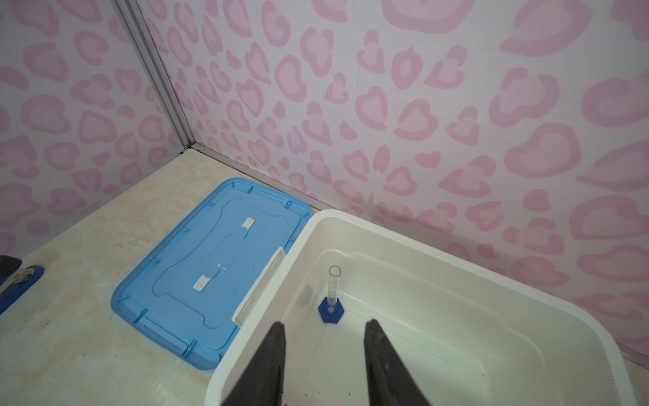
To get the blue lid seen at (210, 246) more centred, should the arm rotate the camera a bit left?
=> Yes.
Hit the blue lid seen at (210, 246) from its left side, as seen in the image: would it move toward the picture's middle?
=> Yes.
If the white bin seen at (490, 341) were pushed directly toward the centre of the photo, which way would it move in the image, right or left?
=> Left.
